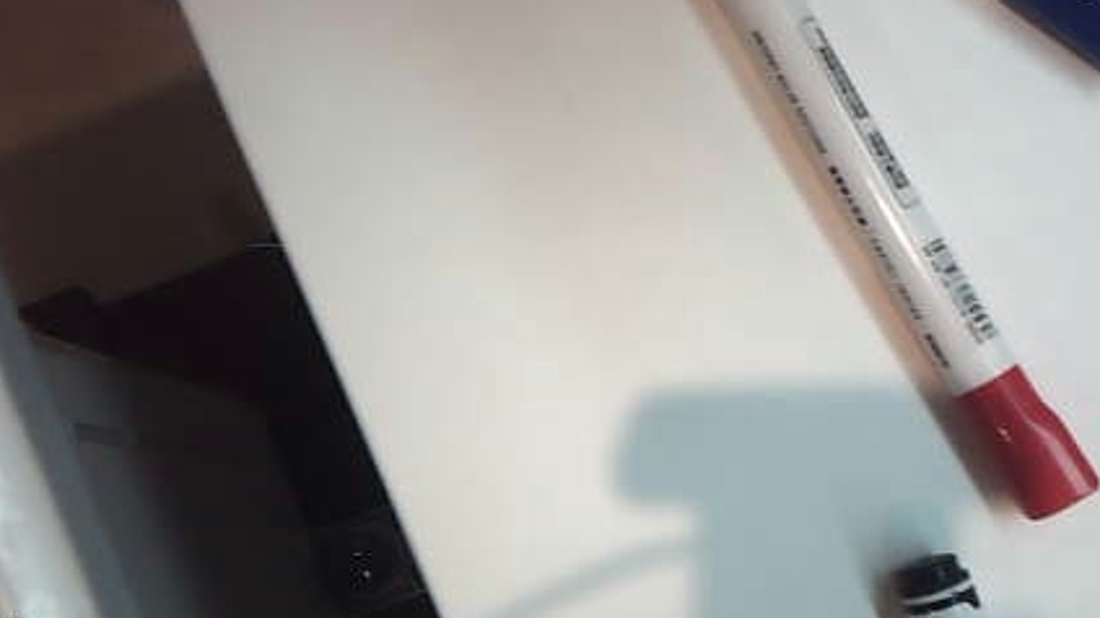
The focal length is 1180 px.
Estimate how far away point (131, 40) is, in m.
1.075
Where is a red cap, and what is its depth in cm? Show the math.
Pixel: (1046, 466)
Opposite edges: (994, 379), (1067, 505)
Span in pixels = √((1067 - 994)² + (505 - 379)²) = 146 px
True span ≈ 3.0 cm
Depth = focal length · true span / span in pixels = 1180 · 3.0 / 146 = 24.2 cm
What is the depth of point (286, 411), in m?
0.930
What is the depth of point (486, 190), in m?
0.264
